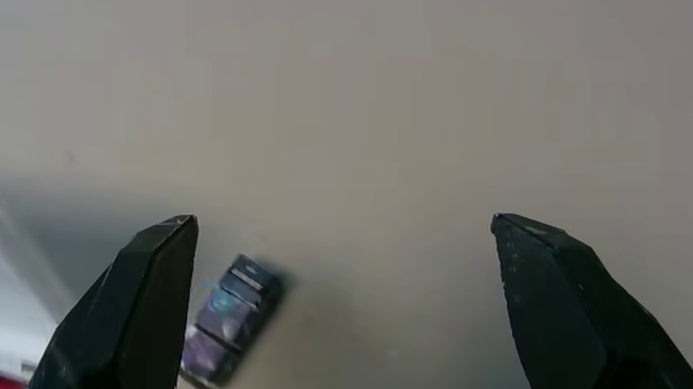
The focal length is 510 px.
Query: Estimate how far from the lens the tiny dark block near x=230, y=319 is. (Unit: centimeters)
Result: 16.6 centimeters
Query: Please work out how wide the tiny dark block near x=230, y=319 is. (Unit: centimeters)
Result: 2.1 centimeters
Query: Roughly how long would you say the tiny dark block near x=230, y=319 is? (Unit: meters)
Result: 0.044 meters
